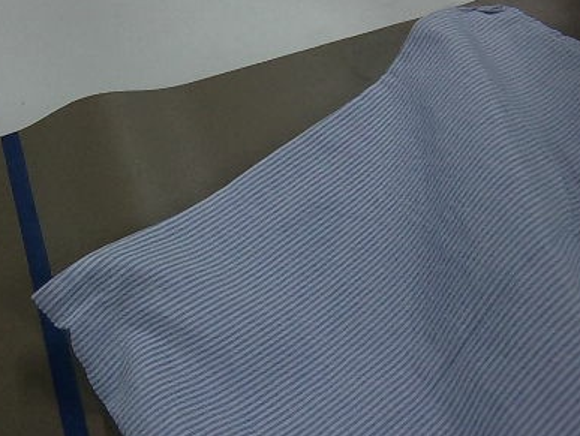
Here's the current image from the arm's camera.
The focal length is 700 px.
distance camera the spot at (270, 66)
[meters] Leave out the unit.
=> 0.410
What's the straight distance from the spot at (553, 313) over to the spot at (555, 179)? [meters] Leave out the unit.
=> 0.077
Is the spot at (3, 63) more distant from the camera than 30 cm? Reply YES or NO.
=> YES
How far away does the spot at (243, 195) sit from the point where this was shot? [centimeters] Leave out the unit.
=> 35.6
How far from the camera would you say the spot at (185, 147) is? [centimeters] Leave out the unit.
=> 37.5
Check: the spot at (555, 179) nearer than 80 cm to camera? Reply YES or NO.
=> YES
